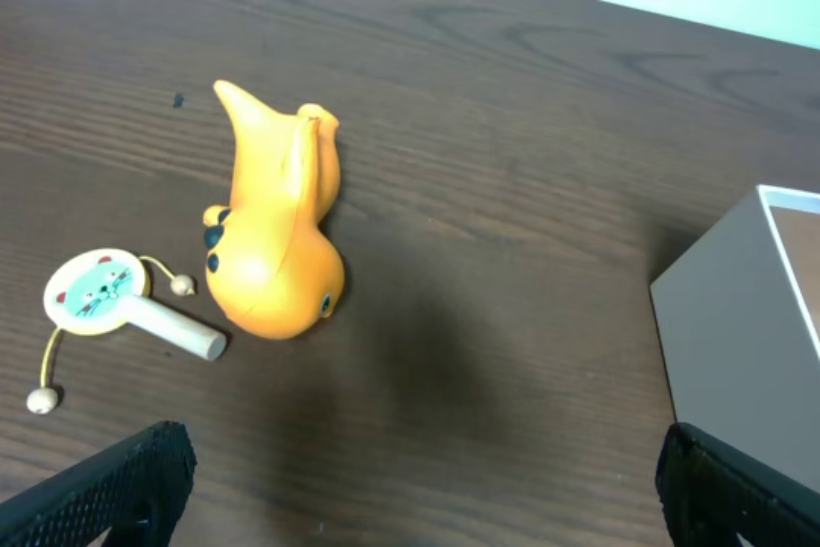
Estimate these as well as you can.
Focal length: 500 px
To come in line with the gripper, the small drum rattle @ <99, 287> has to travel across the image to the right.
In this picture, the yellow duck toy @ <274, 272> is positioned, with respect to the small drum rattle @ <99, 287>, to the right.
